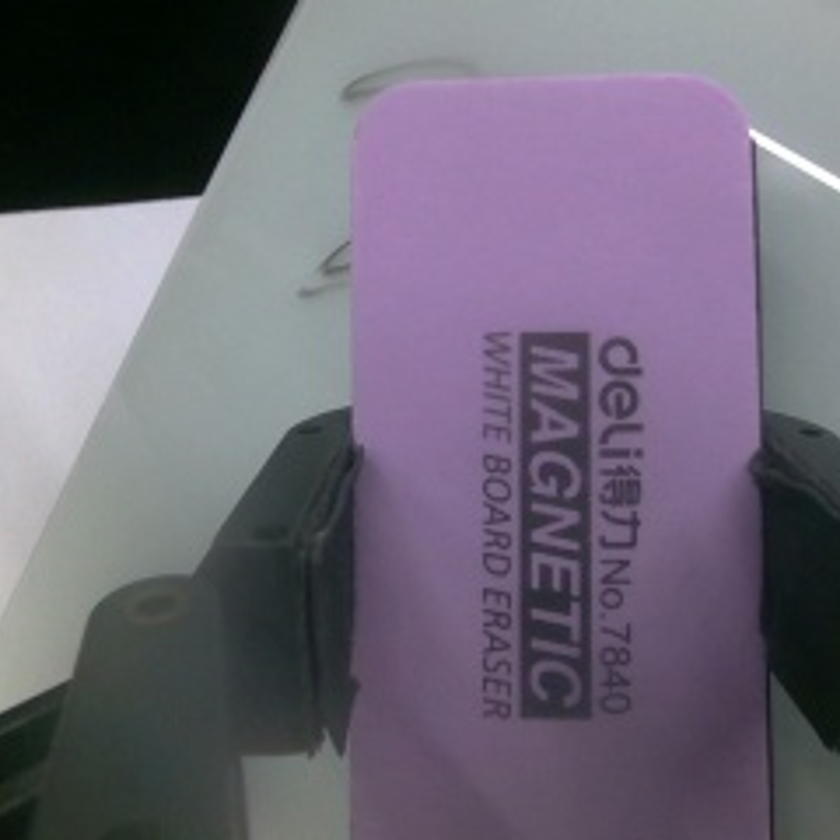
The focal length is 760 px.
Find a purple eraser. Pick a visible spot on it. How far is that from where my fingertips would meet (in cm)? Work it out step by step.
Where the fingertips would meet: at (541, 478), depth: about 11.2 cm
Purple eraser: at (561, 666), depth: about 8.9 cm
Forward = object depth - fingertip depth = 8.9 - 11.2 = -2.3 cm
Right of the fingertips: about 0.1 cm
Down from the fingertips: about 2.1 cm
Straight-line distance = sqrt(forward^2 + right^2 + down^2) = sqrt((-2.3)^2 + 0.1^2 + 2.1^2) = 3.1 cm
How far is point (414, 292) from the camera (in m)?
0.09
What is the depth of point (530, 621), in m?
0.09
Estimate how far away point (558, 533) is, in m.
0.09
